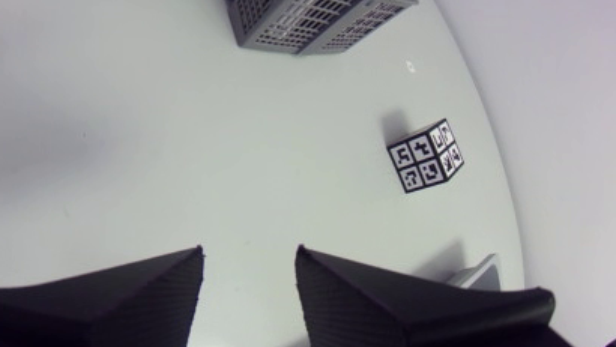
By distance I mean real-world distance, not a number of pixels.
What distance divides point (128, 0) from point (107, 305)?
0.923 ft

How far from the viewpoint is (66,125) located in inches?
7.55

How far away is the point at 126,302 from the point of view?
2.44 inches

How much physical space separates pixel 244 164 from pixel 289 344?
0.506 feet

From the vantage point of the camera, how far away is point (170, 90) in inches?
9.75

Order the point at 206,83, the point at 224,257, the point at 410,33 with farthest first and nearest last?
the point at 410,33
the point at 206,83
the point at 224,257

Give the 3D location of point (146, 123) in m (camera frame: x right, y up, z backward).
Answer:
(-0.118, 0.037, -0.230)

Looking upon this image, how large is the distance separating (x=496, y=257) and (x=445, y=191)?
4.69 inches

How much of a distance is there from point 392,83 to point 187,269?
15.61 inches

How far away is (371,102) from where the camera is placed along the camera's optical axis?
1.304 ft

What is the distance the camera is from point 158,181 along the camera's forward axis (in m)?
0.23

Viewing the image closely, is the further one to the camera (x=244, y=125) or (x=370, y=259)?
(x=370, y=259)

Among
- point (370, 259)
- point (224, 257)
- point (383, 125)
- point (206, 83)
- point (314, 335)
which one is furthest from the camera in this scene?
point (383, 125)

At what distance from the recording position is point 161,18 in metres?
0.26

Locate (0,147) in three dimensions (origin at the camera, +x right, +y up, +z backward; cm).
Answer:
(-20.1, 1.6, -15.8)

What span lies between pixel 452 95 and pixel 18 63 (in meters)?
0.61

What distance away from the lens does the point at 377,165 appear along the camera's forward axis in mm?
374

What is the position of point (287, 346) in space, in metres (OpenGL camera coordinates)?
(-0.012, -0.142, -0.255)

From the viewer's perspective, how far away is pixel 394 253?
1.173 feet

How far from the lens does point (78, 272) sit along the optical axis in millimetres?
177

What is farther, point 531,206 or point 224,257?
point 531,206

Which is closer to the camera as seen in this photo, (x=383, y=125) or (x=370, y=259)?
(x=370, y=259)

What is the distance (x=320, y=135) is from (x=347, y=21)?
4.44 inches
